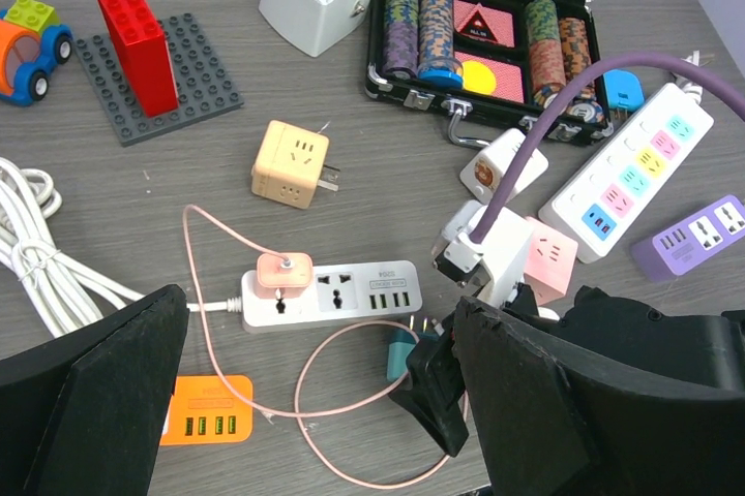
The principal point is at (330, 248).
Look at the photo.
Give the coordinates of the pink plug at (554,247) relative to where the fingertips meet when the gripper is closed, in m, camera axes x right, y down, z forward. [0.214, -0.020, 0.270]
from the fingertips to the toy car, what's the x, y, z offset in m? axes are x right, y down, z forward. [-0.271, -0.201, 0.239]
